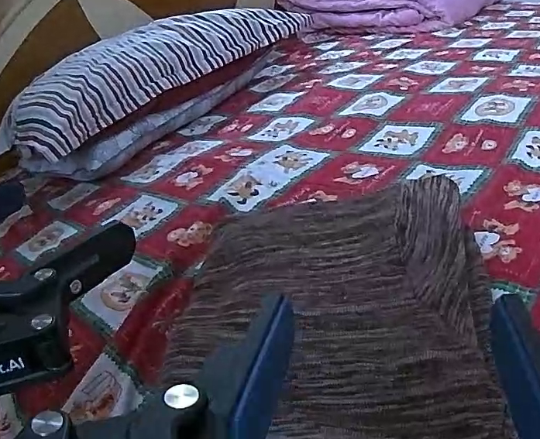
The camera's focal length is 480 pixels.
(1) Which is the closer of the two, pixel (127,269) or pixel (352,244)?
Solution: Pixel (352,244).
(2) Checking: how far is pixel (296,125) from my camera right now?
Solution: 26.7 in.
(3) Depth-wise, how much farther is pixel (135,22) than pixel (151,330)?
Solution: 27.6 in.
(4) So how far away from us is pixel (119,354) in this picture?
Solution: 13.5 in.
